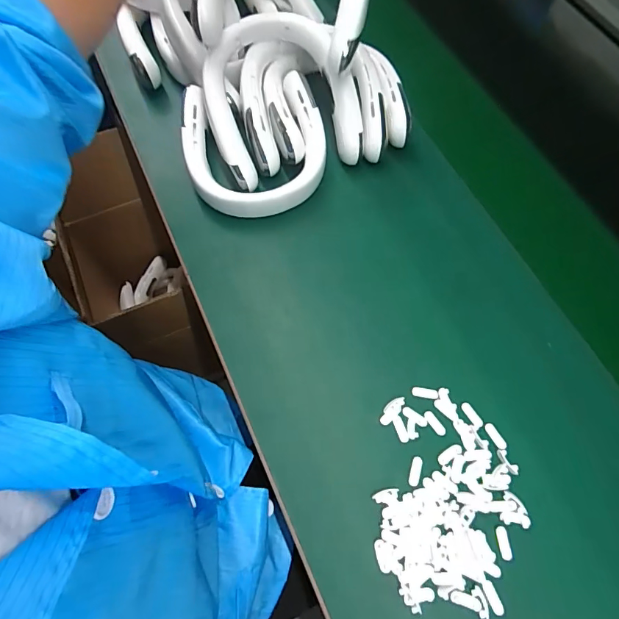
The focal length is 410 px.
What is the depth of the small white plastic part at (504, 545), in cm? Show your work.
Edge pixels: (499, 525), (508, 561)
True size ~ 3.5 cm
Apparent size = sqrt((508 - 499)**2 + (561 - 525)**2) = 37 px
Distance from the camera = focal length * true size / apparent size = 410 * 3.5 / 37 = 38.8 cm
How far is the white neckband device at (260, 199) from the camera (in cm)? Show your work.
Edge pixels: (182, 151), (326, 151)
True size ~ 19.3 cm
Apparent size = 326 - 182 = 144 px
Distance from the camera = focal length * true size / apparent size = 410 * 19.3 / 144 = 55.0 cm
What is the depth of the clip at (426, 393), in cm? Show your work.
Edge pixels: (411, 391), (438, 395)
True size ~ 3.0 cm
Apparent size = sqrt((438 - 411)**2 + (395 - 391)**2) = 27 px
Distance from the camera = focal length * true size / apparent size = 410 * 3.0 / 27 = 45.6 cm
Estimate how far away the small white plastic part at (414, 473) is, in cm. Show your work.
Edge pixels: (418, 456), (412, 487)
True size ~ 3.2 cm
Apparent size = sqrt((418 - 412)**2 + (487 - 456)**2) = 32 px
Distance from the camera = focal length * true size / apparent size = 410 * 3.2 / 32 = 41.0 cm
